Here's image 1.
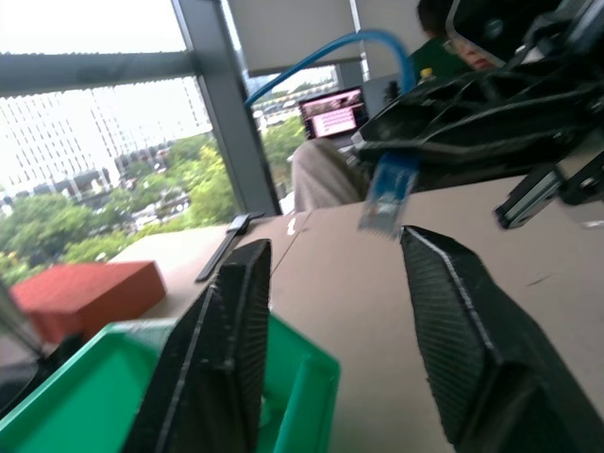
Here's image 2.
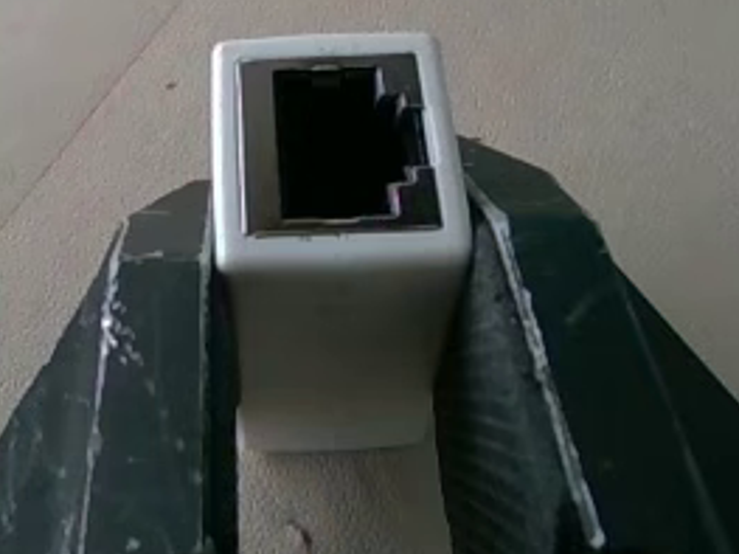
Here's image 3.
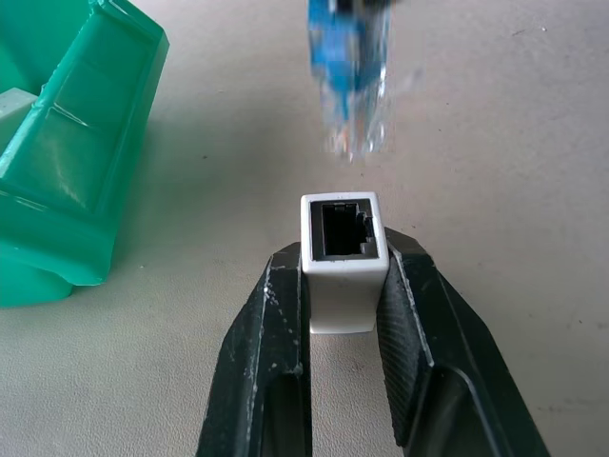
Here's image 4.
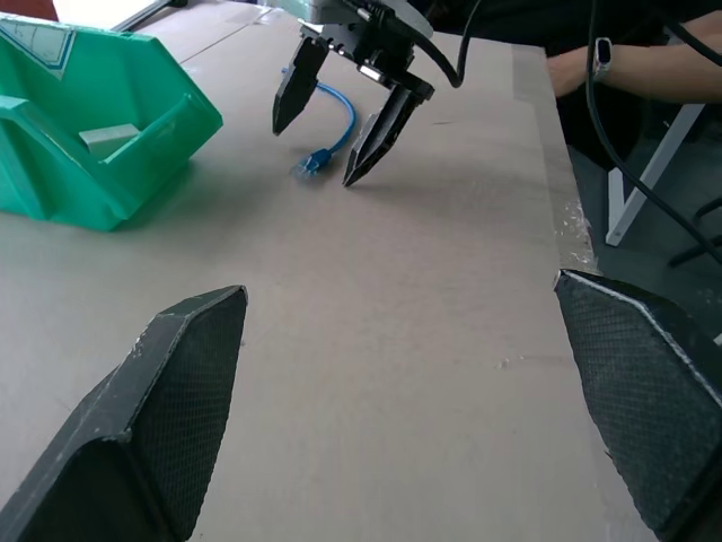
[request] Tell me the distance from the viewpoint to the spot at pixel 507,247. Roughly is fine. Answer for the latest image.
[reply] Estimated at 27 centimetres.
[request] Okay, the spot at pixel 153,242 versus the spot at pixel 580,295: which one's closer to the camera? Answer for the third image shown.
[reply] I'd say the spot at pixel 580,295.
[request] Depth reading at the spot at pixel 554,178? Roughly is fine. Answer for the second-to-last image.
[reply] 13 centimetres, roughly.
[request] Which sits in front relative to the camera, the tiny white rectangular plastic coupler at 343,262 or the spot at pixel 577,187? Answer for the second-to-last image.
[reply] The tiny white rectangular plastic coupler at 343,262, I think.
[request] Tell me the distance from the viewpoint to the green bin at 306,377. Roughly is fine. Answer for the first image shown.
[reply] I'd estimate 21 centimetres.
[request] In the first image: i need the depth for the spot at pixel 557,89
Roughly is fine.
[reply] Maybe 10 centimetres.
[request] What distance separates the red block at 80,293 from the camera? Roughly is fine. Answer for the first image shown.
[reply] It's roughly 48 centimetres from the lens.
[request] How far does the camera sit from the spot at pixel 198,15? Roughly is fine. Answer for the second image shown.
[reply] 13 centimetres.
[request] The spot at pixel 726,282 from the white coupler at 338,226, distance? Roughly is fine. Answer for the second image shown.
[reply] Roughly 5 centimetres in a straight line.
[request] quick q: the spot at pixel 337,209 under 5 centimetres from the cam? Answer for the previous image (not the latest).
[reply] no
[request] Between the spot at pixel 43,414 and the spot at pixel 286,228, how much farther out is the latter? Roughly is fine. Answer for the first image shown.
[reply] The spot at pixel 286,228 is 42 centimetres farther back.
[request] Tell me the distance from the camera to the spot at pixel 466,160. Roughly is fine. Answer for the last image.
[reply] It's roughly 35 centimetres from the lens.
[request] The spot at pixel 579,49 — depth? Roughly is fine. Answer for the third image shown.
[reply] 18 centimetres, roughly.
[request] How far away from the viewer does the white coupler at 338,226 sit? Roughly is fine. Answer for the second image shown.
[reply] 8 centimetres.
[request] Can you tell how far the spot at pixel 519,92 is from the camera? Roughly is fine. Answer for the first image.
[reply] 10 centimetres, roughly.
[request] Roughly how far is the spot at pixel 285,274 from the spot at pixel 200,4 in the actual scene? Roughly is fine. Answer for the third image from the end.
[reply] I get 7 centimetres.
